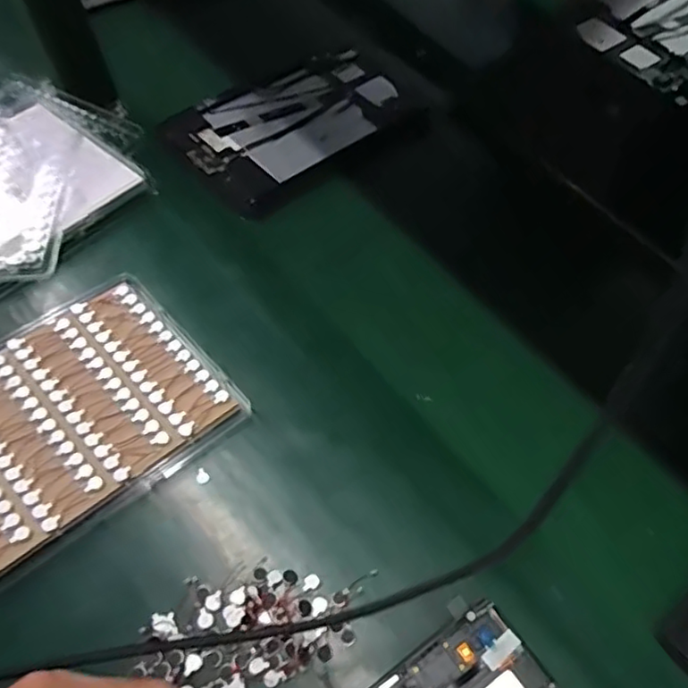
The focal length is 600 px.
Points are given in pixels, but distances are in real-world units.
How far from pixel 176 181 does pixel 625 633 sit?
0.545m

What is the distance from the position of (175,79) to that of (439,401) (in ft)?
2.104

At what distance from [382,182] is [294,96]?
0.129 m

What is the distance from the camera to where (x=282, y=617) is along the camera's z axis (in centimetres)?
38.2

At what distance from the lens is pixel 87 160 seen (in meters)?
0.605

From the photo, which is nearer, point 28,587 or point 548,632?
point 548,632

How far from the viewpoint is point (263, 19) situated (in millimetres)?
910

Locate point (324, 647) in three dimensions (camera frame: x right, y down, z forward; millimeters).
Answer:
(-11, 192, 369)

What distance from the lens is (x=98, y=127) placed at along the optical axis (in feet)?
2.094

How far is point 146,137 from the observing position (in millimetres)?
636

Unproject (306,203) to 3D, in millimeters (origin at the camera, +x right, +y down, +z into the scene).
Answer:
(-31, -131, 607)

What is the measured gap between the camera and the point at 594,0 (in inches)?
23.10

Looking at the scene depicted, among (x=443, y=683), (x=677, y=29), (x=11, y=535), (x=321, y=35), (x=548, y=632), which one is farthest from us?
(x=321, y=35)

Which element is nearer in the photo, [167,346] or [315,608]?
[315,608]

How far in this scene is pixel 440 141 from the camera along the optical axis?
67.0 centimetres

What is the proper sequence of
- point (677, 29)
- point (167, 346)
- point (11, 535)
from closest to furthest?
point (11, 535) → point (167, 346) → point (677, 29)

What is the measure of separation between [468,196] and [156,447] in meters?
0.447

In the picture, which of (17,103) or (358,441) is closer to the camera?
(358,441)

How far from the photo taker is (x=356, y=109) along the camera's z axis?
673 mm

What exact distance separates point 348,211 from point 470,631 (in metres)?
0.412

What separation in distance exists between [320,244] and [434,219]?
0.180 metres

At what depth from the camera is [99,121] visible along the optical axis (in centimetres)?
64.2

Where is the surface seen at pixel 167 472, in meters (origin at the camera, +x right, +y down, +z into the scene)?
(-0.124, 0.094, 0.452)
